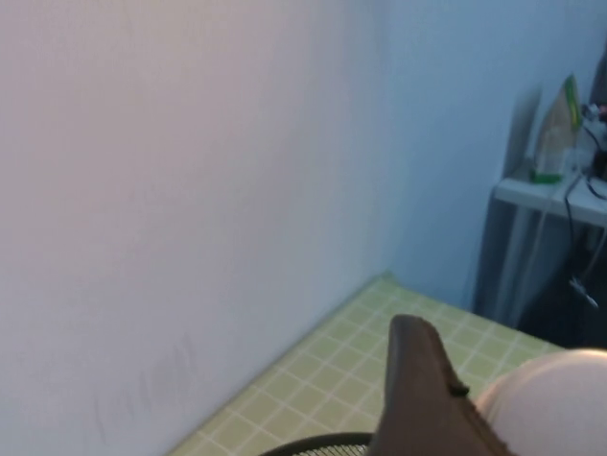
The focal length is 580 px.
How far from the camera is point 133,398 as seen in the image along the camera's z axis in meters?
0.49

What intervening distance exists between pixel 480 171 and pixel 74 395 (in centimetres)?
75.5

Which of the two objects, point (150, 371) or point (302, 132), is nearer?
point (150, 371)

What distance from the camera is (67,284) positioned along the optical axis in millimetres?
405

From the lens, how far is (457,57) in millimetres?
784

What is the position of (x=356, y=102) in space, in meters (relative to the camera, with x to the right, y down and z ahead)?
(0.057, -0.135, 0.624)

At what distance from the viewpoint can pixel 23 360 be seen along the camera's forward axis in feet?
1.29

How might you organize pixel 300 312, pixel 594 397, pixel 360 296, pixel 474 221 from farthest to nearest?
1. pixel 474 221
2. pixel 360 296
3. pixel 300 312
4. pixel 594 397

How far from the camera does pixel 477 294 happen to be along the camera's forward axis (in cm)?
117.7

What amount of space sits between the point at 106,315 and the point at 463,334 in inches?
17.63

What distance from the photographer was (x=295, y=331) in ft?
2.19

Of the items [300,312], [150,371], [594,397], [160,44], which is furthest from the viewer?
[300,312]

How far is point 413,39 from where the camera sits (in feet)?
2.23

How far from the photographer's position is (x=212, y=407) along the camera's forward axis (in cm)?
58.3

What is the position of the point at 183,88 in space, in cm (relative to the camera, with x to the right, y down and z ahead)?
(-8.9, -10.4, 43.5)

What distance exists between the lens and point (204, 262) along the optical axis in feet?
1.67

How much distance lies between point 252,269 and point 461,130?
454 mm

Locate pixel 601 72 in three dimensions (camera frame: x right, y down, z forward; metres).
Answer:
(0.686, -0.358, 1.351)

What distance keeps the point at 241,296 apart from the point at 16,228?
0.24 meters

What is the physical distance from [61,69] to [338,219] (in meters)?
0.38

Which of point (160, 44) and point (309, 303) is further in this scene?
point (309, 303)

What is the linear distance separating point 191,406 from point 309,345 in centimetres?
18.2

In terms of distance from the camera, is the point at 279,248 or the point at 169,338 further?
the point at 279,248
